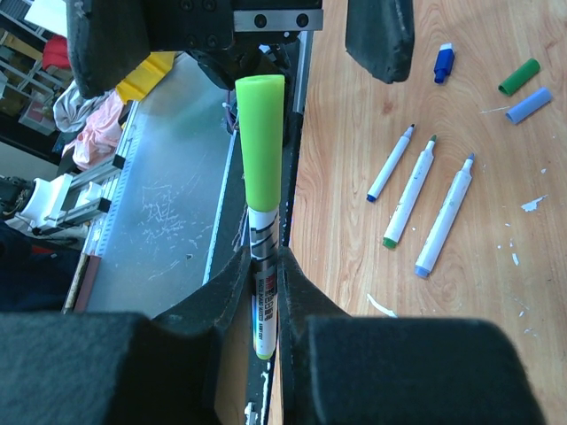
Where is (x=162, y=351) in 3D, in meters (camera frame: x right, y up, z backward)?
(-0.013, -0.015, -0.037)

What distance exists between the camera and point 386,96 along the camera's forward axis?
0.377m

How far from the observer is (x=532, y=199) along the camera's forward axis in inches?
9.91

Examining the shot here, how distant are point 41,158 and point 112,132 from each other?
3343 mm

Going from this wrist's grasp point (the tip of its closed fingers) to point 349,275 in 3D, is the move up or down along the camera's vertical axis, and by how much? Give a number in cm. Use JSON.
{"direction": "down", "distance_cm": 4.2}

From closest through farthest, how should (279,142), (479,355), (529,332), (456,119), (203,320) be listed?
(479,355) < (203,320) < (279,142) < (529,332) < (456,119)

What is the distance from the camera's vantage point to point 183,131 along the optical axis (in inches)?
26.05

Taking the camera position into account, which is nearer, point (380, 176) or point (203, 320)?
point (203, 320)

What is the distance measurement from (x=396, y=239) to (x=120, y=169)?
0.685 meters

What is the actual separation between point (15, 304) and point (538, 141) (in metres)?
1.157

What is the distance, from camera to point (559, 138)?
10.05 inches

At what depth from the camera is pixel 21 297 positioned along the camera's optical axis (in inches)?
36.55

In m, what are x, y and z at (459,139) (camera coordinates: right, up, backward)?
(0.159, 0.063, -0.305)

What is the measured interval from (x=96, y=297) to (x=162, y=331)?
0.694 m

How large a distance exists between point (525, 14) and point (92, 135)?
1.149 meters

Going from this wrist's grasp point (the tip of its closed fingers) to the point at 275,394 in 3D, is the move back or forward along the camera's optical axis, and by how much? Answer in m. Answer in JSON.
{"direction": "back", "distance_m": 0.084}

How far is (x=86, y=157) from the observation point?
44.23 inches

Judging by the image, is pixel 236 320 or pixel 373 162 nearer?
pixel 236 320

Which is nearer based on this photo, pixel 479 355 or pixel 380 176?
pixel 479 355

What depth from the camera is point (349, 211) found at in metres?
0.352

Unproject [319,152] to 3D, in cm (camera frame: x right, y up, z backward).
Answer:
(4.6, 6.8, -41.0)

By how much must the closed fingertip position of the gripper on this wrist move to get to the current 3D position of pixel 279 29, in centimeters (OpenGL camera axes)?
(0.6, 10.8, -1.9)

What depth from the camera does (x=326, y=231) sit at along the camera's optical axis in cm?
36.1

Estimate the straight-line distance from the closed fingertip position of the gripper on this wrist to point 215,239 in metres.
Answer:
0.331

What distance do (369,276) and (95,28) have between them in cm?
27.6

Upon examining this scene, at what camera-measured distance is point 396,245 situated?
30.5cm

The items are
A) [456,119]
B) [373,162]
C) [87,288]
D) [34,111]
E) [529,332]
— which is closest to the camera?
[529,332]
